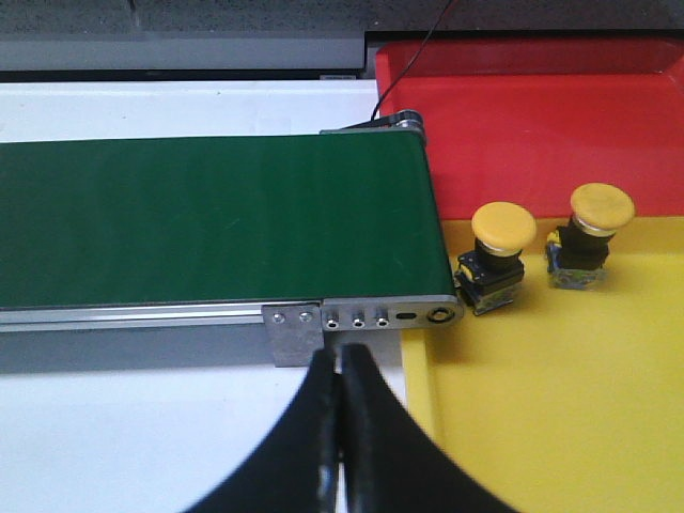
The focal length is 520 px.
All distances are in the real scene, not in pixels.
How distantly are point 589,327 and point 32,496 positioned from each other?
0.35 m

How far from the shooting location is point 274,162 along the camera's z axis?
369 millimetres

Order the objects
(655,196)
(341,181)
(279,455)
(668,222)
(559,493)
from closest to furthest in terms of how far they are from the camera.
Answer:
(279,455)
(559,493)
(341,181)
(668,222)
(655,196)

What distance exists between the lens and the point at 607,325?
1.173 ft

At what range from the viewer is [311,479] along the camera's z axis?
0.220ft

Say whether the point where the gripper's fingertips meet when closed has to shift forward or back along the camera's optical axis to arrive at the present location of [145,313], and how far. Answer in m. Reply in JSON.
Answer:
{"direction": "forward", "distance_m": 0.178}

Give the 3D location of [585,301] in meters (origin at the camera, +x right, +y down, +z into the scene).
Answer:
(0.173, 0.041, 0.371)

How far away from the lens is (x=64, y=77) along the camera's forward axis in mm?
568

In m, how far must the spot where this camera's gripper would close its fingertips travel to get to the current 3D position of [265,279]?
0.19

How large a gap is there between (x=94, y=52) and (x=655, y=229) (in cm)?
54.1

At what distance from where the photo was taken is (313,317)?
0.980ft

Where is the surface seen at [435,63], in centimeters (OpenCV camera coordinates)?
(10.0, -18.6, 54.7)

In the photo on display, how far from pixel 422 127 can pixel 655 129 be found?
0.25 meters

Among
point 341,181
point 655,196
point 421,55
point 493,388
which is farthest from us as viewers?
point 421,55

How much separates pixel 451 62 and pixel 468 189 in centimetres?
17.3

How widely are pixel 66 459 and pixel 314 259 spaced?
0.18 m

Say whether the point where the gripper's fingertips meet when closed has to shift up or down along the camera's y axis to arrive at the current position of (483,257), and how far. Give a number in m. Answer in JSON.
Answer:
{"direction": "up", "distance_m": 0.024}

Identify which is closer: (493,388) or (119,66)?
(493,388)

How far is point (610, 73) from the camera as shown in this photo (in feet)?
1.81

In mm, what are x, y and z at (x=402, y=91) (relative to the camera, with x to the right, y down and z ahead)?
(66, -157, 544)

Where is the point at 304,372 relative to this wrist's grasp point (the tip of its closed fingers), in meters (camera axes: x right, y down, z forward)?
(-0.025, 0.052, 0.226)

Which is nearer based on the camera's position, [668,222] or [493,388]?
[493,388]

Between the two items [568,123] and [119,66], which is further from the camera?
[119,66]

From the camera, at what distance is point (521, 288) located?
0.38 m

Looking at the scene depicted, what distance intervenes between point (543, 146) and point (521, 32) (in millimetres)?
128

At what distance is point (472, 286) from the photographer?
34.5cm

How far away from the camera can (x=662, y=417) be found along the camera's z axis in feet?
1.03
